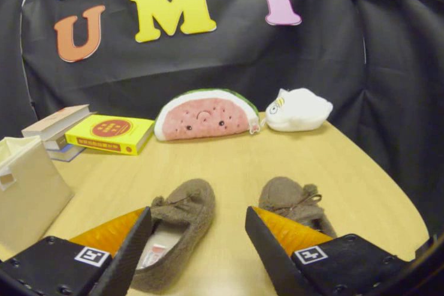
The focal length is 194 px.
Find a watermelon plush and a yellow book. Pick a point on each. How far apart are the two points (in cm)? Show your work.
Watermelon plush: at (206, 115), depth ≈ 53.9 cm
Yellow book: at (109, 134), depth ≈ 53.4 cm
Offset in the image plane ≈ 29.6 cm
Depth offset = 53.9 − 53.4 = 0.5 cm
Distance = √(offset in the image plane² + depth offset²) = √(29.6² + 0.5²) = 29.6 cm
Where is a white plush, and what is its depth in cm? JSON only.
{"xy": [297, 110], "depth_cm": 49.1}
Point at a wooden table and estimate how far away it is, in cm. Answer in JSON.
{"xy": [234, 163], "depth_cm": 43.5}
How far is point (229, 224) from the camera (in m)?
0.271
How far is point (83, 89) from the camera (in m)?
0.831
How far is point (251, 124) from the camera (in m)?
0.552
